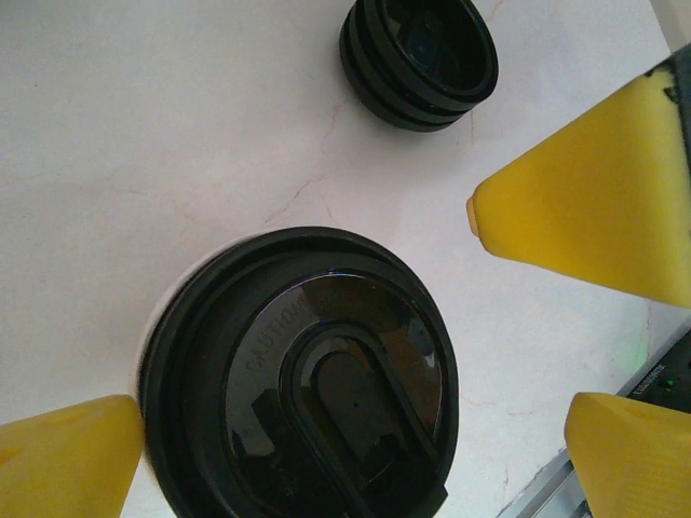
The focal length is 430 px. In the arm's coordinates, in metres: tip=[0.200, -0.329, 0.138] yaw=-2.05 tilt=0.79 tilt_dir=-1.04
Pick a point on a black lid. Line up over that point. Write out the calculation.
Black lid: pixel (298, 380)
Where the gripper would land: (345, 414)
Offset right in the image ≈ -0.011 m
Offset up in the image ≈ 0.008 m
Image right, in the arm's axes = (cos(yaw), sin(yaw)) = (cos(-2.05), sin(-2.05)) = (-0.461, -0.887)
Image up, in the arm's axes = (-sin(yaw), cos(yaw)) = (0.887, -0.461)
Move = offset right × image right + offset up × image up = -0.011 × (-0.461, -0.887) + 0.008 × (0.887, -0.461) = (0.012, 0.006) m
New position = tip + move = (0.200, -0.329) + (0.012, 0.006) = (0.212, -0.323) m
Length of the move = √(0.012² + 0.006²) = 0.013 m
Already lined up (within 0.02 m)? 0.013 < 0.02, so yes
